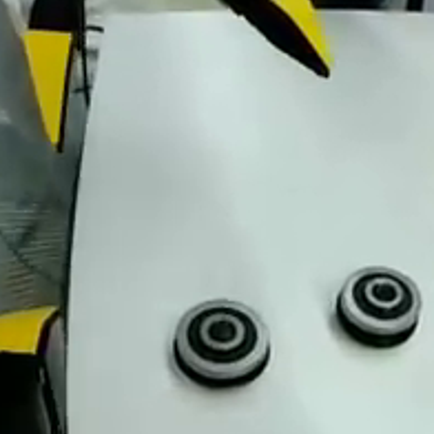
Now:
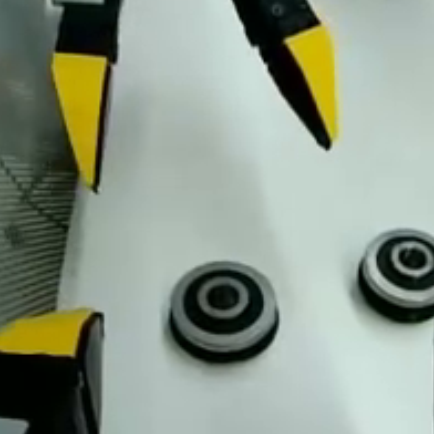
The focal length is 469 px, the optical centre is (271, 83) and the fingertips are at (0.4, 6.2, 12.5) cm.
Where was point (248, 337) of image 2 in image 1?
[244, 365]
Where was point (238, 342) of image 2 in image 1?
[235, 369]
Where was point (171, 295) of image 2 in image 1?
[175, 330]
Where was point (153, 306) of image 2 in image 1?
[156, 338]
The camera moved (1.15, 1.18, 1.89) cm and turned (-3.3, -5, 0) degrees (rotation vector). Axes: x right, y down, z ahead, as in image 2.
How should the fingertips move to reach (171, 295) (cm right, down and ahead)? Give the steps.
Same point in image 1: (175, 330)
Lens distortion: too large to triangulate
Depth by eye ≈ 17.0 cm
Right of the camera ≈ -4.0 cm
Down from the camera ≈ 8.4 cm
Offset = (right, down, depth) − fingertips = (-4.0, 8.4, 17.0) − (0.4, 6.2, 12.5) = (-4.4, 2.2, 4.5) cm
Between the fingers? no
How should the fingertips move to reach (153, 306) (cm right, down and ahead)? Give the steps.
Same point in image 1: (156, 338)
Lens distortion: too large to triangulate
Depth by eye ≈ 18.2 cm
Right of the camera ≈ -5.1 cm
Down from the camera ≈ 9.6 cm
Offset = (right, down, depth) − fingertips = (-5.1, 9.6, 18.2) − (0.4, 6.2, 12.5) = (-5.5, 3.4, 5.7) cm
Between the fingers? no
